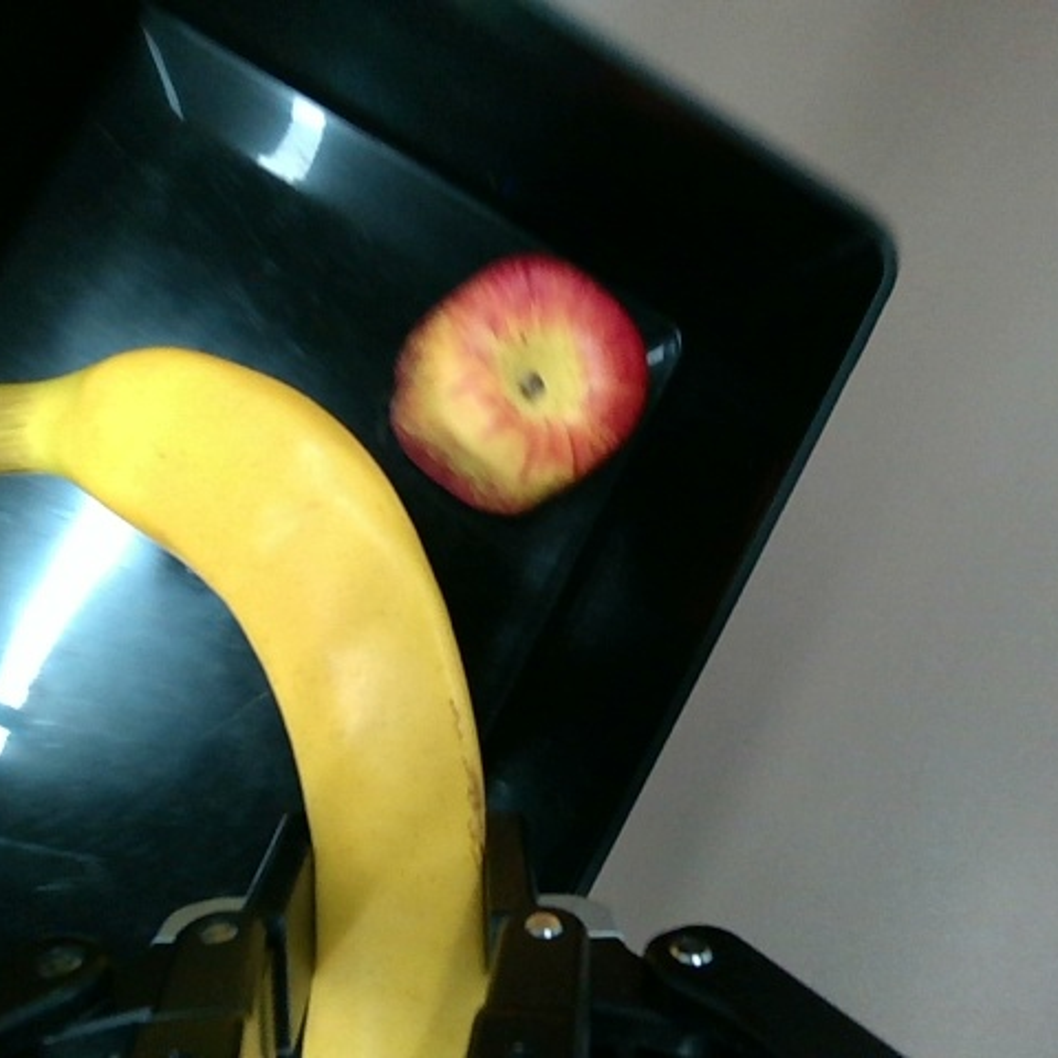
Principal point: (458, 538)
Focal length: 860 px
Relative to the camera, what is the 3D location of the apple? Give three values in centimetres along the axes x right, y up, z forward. [1.7, 4.4, 22.6]
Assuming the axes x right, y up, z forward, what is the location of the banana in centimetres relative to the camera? [-4.4, 1.6, 14.1]
